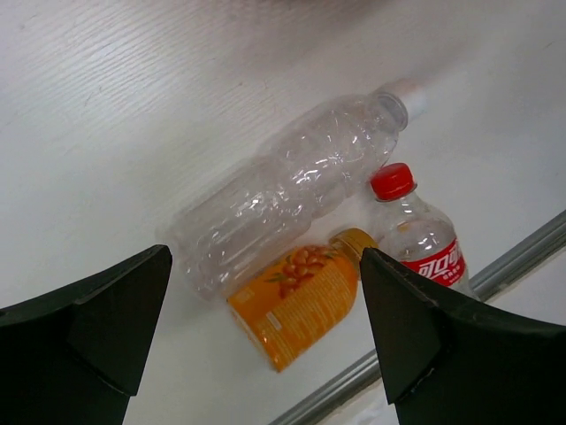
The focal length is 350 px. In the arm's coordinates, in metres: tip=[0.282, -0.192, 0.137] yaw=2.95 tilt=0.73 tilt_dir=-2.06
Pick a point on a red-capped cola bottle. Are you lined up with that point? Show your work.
Red-capped cola bottle: at (420, 249)
Where the gripper would land if lowered straight down: (240, 222)
Gap right in the image ≈ 0.129 m
Gap up in the image ≈ -0.027 m
Image right, in the arm's axes = (cos(yaw), sin(yaw)) = (cos(2.95), sin(2.95)) = (-0.982, 0.190)
Image up, in the arm's axes = (-sin(yaw), cos(yaw)) = (-0.190, -0.982)
Move = gap right · image right + gap up · image up = 0.129 · (-0.982, 0.190) + (-0.027) · (-0.190, -0.982) = (-0.122, 0.051) m
New position = tip + move = (0.282, -0.192) + (-0.122, 0.051) = (0.160, -0.141) m
Length of the move = √((-0.122)² + 0.051²) = 0.132 m
Lined up (within 0.02 m)? 0.132 ≥ 0.02, so no
